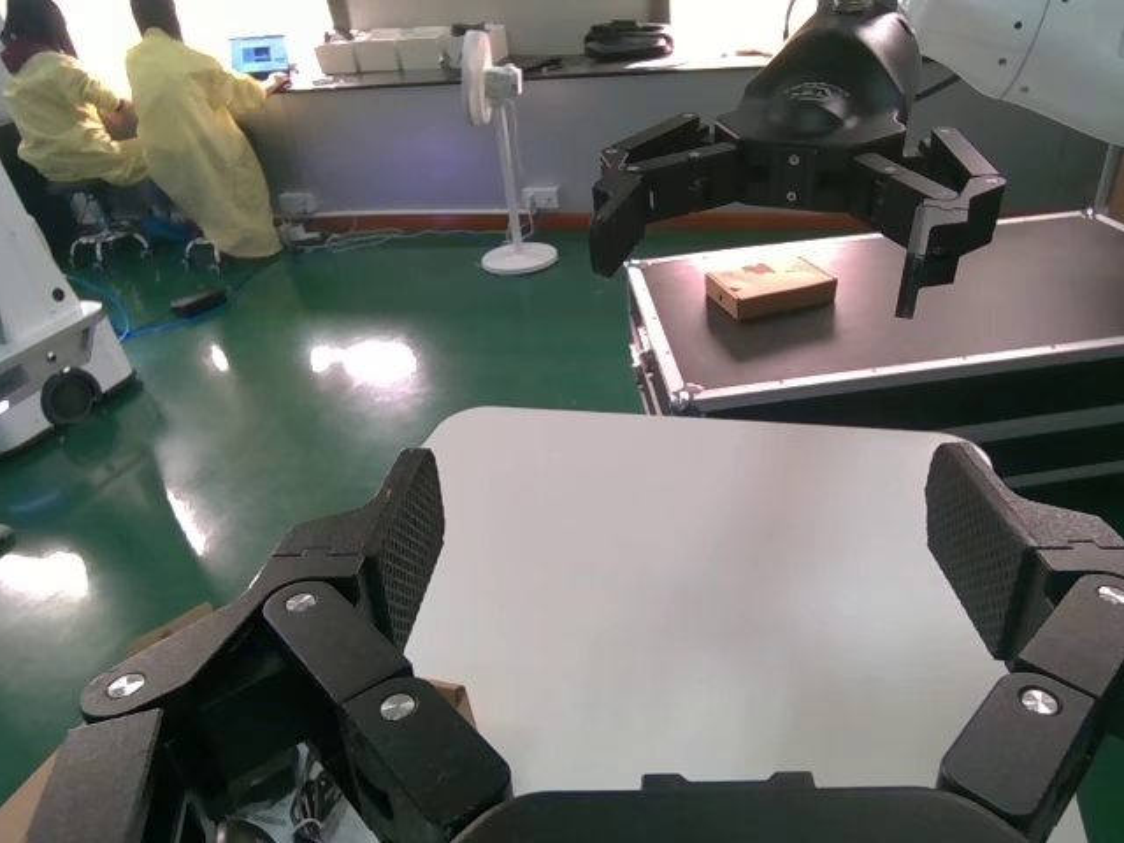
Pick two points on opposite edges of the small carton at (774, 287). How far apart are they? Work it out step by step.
True span ≈ 27.7 cm
Edge pixels: (711, 299), (833, 277)
Span in pixels = √((833 - 711)² + (299 - 277)²) = 124 px
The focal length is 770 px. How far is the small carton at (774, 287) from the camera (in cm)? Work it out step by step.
Distance from the camera = focal length · true span / span in pixels = 770 · 27.7 / 124 = 172.0 cm
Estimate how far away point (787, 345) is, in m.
1.54
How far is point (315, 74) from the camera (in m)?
3.63
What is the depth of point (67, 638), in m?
1.64
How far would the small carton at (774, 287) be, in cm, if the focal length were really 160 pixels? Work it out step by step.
Distance from the camera = focal length · true span / span in pixels = 160 · 27.7 / 124 = 35.7 cm
